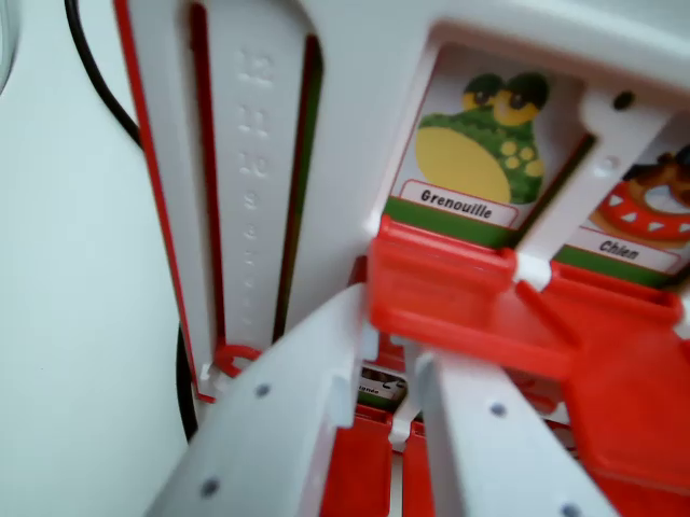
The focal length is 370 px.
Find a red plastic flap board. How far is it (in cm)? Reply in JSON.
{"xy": [442, 291], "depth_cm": 6.0}
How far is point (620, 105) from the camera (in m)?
0.048
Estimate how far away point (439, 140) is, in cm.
6.1
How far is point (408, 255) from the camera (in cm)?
6.5
